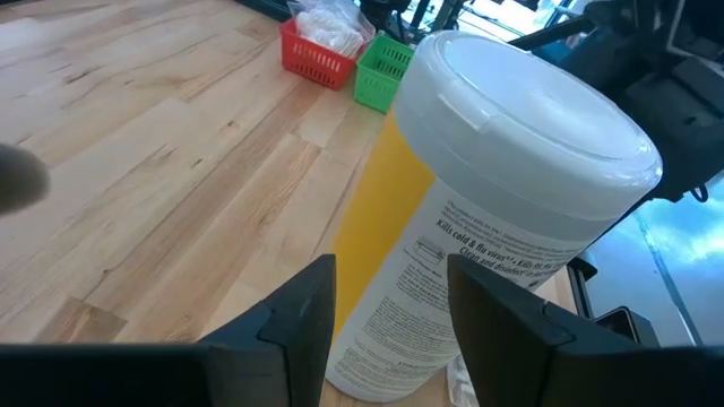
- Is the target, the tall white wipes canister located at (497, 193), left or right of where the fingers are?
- Right.
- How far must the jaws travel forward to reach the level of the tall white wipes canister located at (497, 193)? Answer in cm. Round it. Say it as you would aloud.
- Two centimetres.
